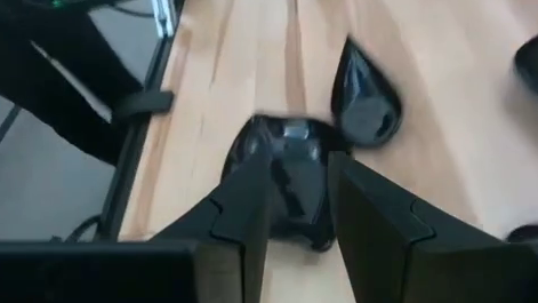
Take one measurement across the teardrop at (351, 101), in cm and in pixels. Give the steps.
Real span ~ 4.7 cm
Opposite edges: (333, 117), (383, 76)
Apparent span = sqrt((383 - 333)**2 + (117 - 76)**2) = 65 px
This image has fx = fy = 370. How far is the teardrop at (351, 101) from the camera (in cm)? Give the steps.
Depth = focal length * real span / apparent span = 370 * 4.7 / 65 = 26.8 cm
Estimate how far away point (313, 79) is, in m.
0.316
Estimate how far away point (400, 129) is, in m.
0.262
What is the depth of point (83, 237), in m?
0.266
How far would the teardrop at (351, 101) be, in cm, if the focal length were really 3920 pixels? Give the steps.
Depth = focal length * real span / apparent span = 3920 * 4.7 / 65 = 283.4 cm
